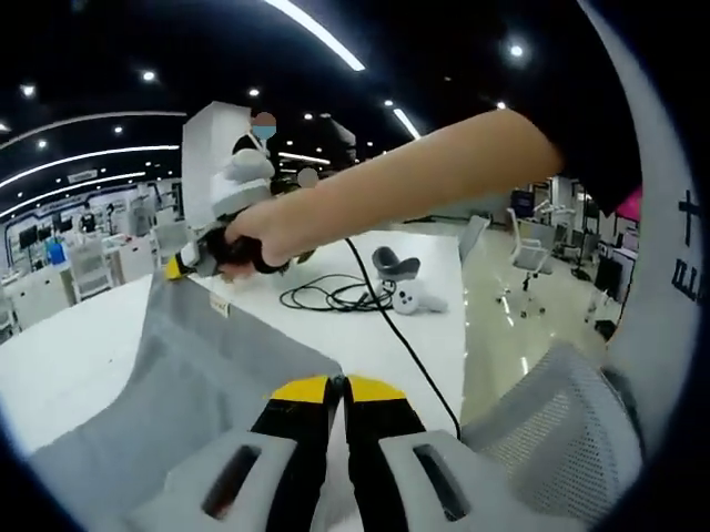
how far away is the spot at pixel <413, 338> from the camera in this shot
Answer in cm.
Answer: The picture puts the spot at pixel <413, 338> at a depth of 44 centimetres.
Which sits further from the lens, the spot at pixel <395, 338> or the spot at pixel <358, 75>?
Answer: Comparing the spot at pixel <358, 75> with the spot at pixel <395, 338>, the object at greater depth is the spot at pixel <358, 75>.
For the spot at pixel <387, 82> and the spot at pixel <479, 392>, whose distance to the camera is larger?
Answer: Looking at the spot at pixel <387, 82> and the spot at pixel <479, 392>, the one further back is the spot at pixel <387, 82>.
Let me know the depth of the spot at pixel <447, 402>. Answer in cm.
Answer: The spot at pixel <447, 402> is at a depth of 28 centimetres.
Guess how far the spot at pixel <540, 328> is from the lens. Answer in cm.
Answer: The depth at the spot at pixel <540, 328> is 175 centimetres.
how far is it the spot at pixel <479, 392> to the spot at pixel <395, 338>
Answer in cm.
Answer: A string stretched from the spot at pixel <479, 392> to the spot at pixel <395, 338> would measure 134 centimetres.
